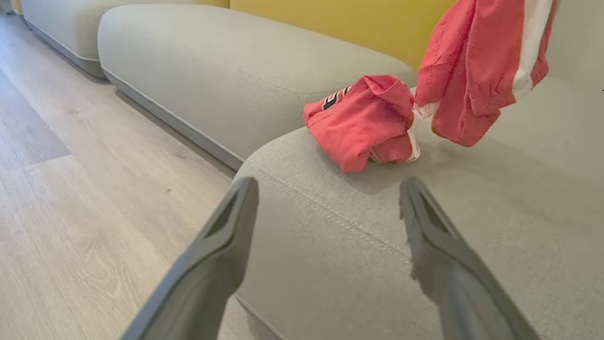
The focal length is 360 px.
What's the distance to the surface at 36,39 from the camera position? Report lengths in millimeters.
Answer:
about 2171 millimetres
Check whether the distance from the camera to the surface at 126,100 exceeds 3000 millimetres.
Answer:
no
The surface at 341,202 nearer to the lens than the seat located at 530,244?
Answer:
no
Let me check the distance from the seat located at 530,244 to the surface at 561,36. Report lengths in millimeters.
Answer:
about 1238 millimetres
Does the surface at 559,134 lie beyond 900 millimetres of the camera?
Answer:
no
